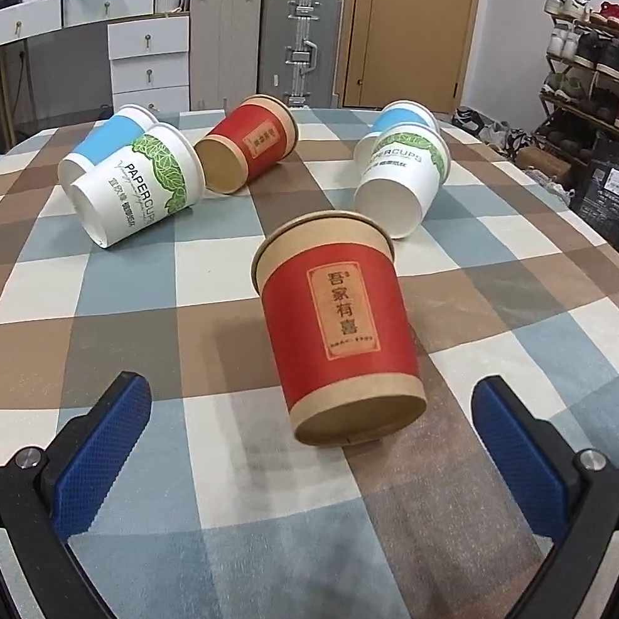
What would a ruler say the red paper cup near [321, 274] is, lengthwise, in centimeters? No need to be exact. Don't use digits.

ten centimetres

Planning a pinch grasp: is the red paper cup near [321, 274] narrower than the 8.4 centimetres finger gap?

yes

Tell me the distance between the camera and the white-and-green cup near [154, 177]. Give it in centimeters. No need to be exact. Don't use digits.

twenty-five centimetres

